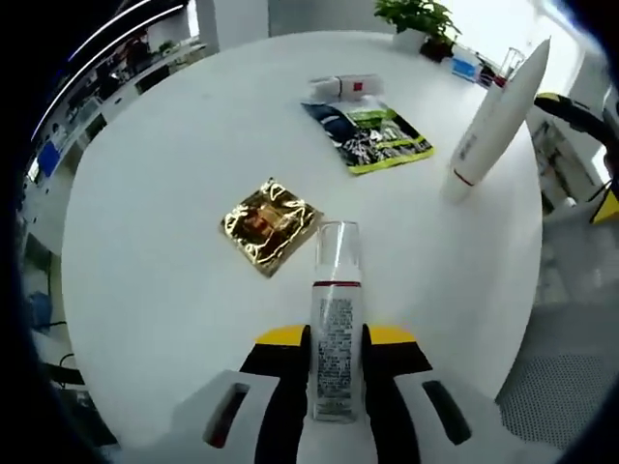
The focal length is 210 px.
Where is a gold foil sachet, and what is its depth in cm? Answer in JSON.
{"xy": [269, 223], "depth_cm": 15.5}
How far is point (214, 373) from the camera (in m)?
0.10
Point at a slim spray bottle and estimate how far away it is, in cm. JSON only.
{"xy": [335, 329], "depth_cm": 10.0}
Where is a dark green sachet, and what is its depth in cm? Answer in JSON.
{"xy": [372, 137], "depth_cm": 20.5}
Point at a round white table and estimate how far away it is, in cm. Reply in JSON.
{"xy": [155, 243], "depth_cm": 14.1}
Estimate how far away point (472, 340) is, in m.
0.12
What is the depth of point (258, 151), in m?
0.19
